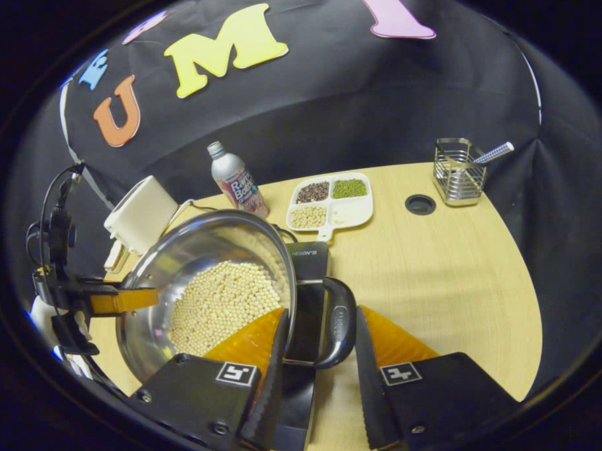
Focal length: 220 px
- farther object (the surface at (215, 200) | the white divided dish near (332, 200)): surface at (215, 200)
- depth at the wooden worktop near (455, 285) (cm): 19.9
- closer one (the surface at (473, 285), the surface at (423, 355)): surface at (423, 355)
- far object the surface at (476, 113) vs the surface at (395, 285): surface at (476, 113)
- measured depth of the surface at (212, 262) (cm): 27.1
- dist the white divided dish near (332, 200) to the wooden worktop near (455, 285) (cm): 25.7
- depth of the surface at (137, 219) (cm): 47.2
